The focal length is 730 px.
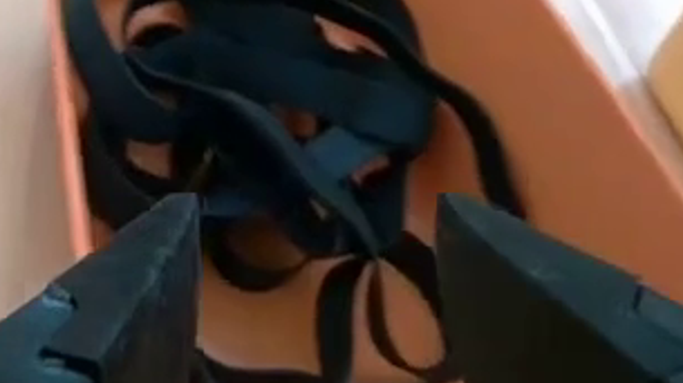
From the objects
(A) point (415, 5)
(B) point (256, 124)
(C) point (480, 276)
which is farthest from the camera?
(A) point (415, 5)

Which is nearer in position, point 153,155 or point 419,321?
point 153,155

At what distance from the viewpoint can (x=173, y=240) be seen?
0.284 feet

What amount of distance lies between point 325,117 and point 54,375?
16.5 centimetres

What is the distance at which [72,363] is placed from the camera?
0.060 metres

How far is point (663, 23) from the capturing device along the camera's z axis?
0.420m

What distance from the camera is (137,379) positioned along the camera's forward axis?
0.072 m

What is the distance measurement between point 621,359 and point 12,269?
0.167m

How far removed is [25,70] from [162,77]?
71 millimetres

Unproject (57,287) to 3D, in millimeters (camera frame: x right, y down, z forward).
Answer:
(-29, 10, 73)

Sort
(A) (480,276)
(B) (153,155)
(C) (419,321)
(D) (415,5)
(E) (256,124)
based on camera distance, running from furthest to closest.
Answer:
(D) (415,5) → (C) (419,321) → (B) (153,155) → (E) (256,124) → (A) (480,276)

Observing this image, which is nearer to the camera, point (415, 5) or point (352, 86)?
point (352, 86)

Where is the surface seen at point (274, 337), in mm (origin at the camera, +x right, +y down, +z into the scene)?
(-19, 40, 207)

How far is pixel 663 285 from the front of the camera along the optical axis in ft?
0.642

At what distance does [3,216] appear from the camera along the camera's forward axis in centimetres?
19.7

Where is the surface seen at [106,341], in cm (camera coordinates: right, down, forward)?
(-2.1, 1.3, 6.4)

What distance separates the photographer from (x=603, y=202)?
0.211 m

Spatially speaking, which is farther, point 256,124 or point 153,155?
point 153,155

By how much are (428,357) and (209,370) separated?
6.9 centimetres

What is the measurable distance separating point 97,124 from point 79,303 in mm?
125

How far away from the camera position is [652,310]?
0.246 ft

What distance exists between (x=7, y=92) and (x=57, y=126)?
2.0cm

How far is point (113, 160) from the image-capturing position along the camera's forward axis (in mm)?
188
